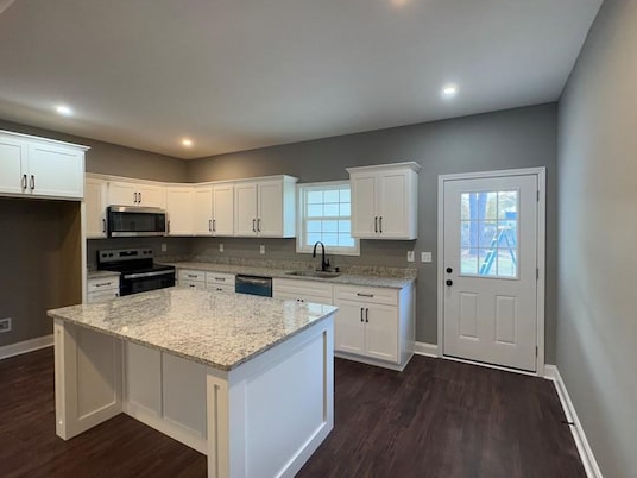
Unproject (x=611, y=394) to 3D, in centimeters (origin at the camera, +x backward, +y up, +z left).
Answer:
(-156, -81, -153)

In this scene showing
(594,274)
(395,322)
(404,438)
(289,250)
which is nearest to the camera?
(594,274)

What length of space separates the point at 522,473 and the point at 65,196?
15.6 feet

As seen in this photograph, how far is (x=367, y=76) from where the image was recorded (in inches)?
99.5

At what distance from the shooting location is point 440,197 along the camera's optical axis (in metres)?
3.50

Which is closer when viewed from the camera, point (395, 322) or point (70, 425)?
point (70, 425)

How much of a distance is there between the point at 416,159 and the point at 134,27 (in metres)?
2.88

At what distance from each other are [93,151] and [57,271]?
1.66 m

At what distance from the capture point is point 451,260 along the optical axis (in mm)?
3472

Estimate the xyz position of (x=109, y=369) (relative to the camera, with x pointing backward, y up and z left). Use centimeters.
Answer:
(-254, -98, 157)

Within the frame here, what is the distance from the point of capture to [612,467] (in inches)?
60.5

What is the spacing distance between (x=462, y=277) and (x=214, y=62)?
124 inches

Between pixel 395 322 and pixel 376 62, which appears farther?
pixel 395 322

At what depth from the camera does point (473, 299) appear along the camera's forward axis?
11.0 feet

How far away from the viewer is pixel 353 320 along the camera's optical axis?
3.48 meters

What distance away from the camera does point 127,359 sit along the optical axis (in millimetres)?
2559

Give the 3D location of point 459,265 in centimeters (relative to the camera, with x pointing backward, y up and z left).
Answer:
(-342, -30, -159)

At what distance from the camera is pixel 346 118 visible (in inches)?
139

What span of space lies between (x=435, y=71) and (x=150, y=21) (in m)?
1.99

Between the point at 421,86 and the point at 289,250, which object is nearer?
the point at 421,86

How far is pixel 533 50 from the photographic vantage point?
6.80 ft

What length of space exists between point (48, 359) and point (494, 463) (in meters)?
4.48

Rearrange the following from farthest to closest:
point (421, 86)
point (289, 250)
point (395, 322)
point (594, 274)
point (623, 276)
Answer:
point (289, 250) > point (395, 322) > point (421, 86) > point (594, 274) > point (623, 276)
